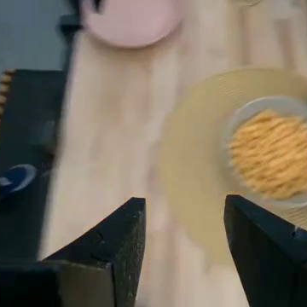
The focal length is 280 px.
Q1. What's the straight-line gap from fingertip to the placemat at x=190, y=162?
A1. 34.9 cm

